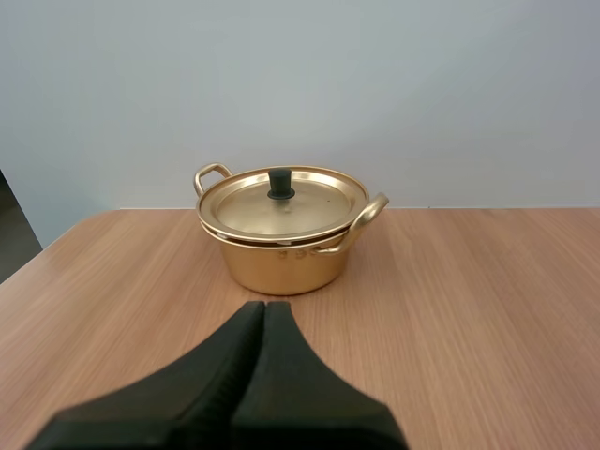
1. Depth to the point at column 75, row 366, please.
28.7 cm.
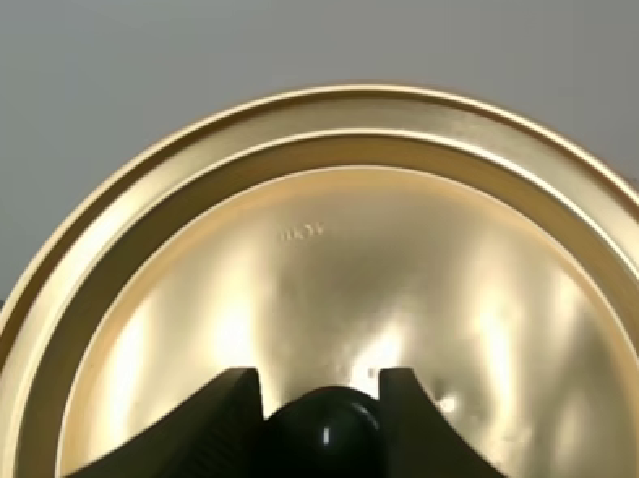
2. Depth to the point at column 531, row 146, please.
14.5 cm.
